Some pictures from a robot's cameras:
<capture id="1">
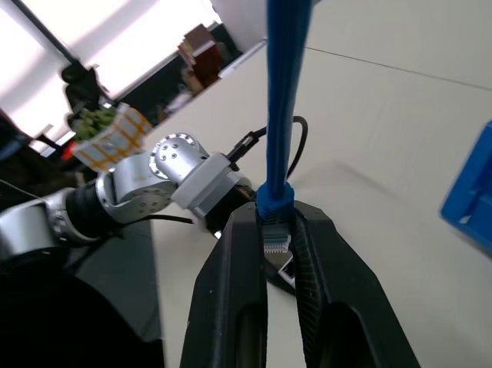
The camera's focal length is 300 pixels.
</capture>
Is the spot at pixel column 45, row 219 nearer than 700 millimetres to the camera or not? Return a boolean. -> true
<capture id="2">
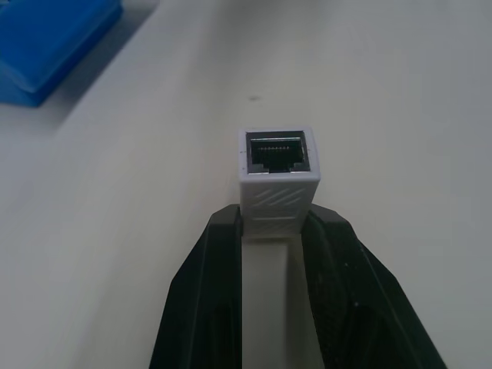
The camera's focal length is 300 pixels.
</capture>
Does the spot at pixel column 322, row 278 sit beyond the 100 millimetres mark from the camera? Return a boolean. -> false
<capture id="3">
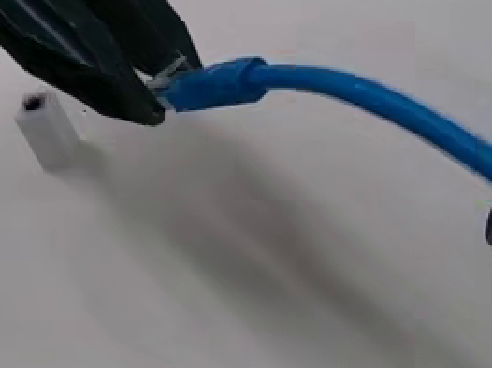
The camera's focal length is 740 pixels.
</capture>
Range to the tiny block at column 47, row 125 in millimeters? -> Looking through the camera, the tiny block at column 47, row 125 is about 329 millimetres away.
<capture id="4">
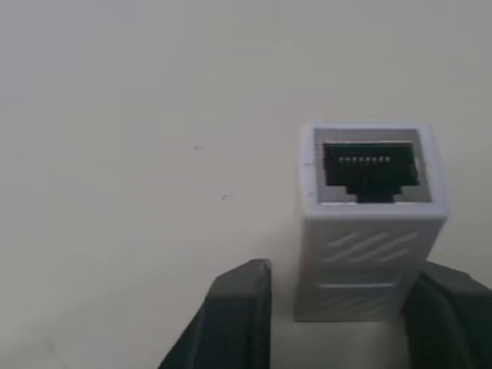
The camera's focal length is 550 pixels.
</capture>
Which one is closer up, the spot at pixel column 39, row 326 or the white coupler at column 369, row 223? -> Between the spot at pixel column 39, row 326 and the white coupler at column 369, row 223, the one that comes first in depth is the white coupler at column 369, row 223.
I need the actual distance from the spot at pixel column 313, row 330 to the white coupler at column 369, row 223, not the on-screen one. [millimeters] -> The segment joining the spot at pixel column 313, row 330 and the white coupler at column 369, row 223 has a length of 28 millimetres.
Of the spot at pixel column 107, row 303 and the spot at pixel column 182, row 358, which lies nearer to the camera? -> Measured from the camera, the closer of the spot at pixel column 107, row 303 and the spot at pixel column 182, row 358 is the spot at pixel column 182, row 358.
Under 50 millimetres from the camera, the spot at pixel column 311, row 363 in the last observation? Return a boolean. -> false
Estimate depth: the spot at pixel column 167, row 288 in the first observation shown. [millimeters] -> Along the camera's viewing axis, the spot at pixel column 167, row 288 in the first observation shown is 342 millimetres out.
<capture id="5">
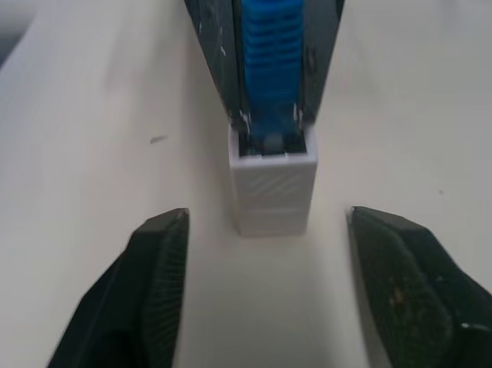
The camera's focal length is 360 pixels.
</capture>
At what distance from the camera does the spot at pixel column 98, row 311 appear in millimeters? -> The photo places the spot at pixel column 98, row 311 at a depth of 62 millimetres.
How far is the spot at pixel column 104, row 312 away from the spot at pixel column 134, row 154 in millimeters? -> The distance from the spot at pixel column 104, row 312 to the spot at pixel column 134, row 154 is 73 millimetres.
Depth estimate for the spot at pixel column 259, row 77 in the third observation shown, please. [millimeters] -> The depth of the spot at pixel column 259, row 77 in the third observation shown is 188 millimetres.
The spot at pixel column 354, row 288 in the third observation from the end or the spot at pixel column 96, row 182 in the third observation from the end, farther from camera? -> From the camera's viewpoint, the farther of the spot at pixel column 354, row 288 in the third observation from the end and the spot at pixel column 96, row 182 in the third observation from the end is the spot at pixel column 96, row 182 in the third observation from the end.
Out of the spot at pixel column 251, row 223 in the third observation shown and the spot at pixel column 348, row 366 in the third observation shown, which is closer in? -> Of the spot at pixel column 251, row 223 in the third observation shown and the spot at pixel column 348, row 366 in the third observation shown, the lower depth value goes to the spot at pixel column 348, row 366 in the third observation shown.
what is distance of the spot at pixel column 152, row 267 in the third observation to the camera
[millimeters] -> The spot at pixel column 152, row 267 in the third observation appears at a camera distance of 298 millimetres.
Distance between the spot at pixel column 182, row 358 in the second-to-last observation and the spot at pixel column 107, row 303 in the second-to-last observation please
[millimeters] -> The spot at pixel column 182, row 358 in the second-to-last observation and the spot at pixel column 107, row 303 in the second-to-last observation are 35 millimetres apart.
